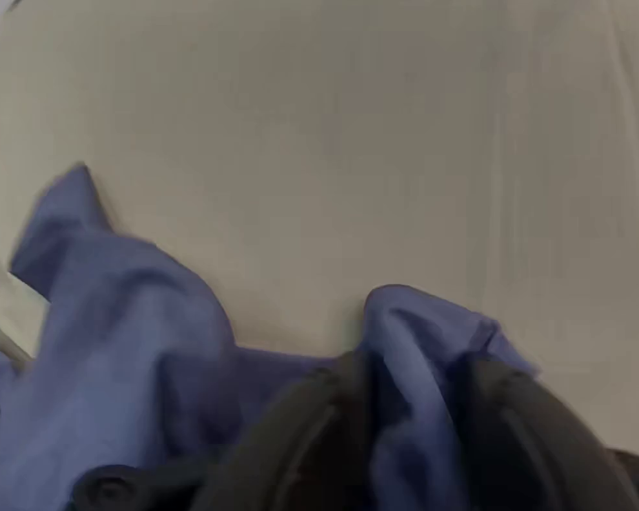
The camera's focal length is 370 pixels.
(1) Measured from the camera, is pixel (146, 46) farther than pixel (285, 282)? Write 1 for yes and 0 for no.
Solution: 1
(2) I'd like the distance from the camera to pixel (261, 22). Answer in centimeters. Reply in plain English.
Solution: Pixel (261, 22) sits about 16.6 centimetres away.
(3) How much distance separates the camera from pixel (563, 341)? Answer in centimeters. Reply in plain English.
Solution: Its depth is about 9.7 centimetres.
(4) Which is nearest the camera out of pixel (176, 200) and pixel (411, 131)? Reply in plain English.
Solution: It looks like pixel (411, 131) is nearer.
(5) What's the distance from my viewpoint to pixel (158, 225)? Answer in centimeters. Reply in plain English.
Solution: 15.4 centimetres from the camera.
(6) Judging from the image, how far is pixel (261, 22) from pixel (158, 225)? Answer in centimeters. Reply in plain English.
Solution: Estimated: 11.3 centimetres.
